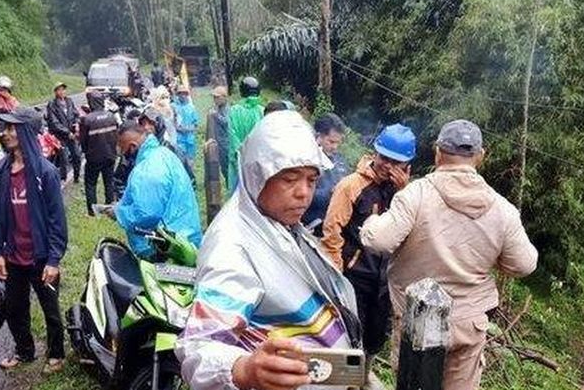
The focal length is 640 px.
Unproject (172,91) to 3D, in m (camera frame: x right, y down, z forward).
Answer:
(-2.81, -2.43, 15.07)

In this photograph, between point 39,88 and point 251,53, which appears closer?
point 251,53

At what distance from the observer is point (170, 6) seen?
45817 millimetres

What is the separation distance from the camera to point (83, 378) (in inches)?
159

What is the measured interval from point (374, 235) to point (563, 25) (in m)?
9.67

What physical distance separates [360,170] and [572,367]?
203 inches

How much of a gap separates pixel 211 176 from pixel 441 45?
9.56 meters

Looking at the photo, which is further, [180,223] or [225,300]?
[180,223]

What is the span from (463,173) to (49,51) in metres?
52.4

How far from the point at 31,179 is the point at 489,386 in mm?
3805

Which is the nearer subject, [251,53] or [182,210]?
[182,210]

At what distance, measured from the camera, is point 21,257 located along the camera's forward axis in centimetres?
385

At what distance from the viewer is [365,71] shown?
16.7 metres

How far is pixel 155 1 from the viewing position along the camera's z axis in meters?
46.9

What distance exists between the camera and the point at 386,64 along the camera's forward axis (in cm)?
1584

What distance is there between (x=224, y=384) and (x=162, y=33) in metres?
48.4

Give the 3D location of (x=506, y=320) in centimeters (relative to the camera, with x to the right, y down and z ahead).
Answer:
(240, 141, 711)

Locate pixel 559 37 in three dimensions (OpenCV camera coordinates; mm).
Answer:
(4545, -2675, 10876)

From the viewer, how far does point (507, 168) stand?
37.7 ft

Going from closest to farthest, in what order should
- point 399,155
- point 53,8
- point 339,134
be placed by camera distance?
point 399,155 → point 339,134 → point 53,8

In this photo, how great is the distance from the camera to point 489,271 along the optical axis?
117 inches

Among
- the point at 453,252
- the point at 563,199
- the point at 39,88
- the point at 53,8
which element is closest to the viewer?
the point at 453,252

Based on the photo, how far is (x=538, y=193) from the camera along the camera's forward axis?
1152 centimetres
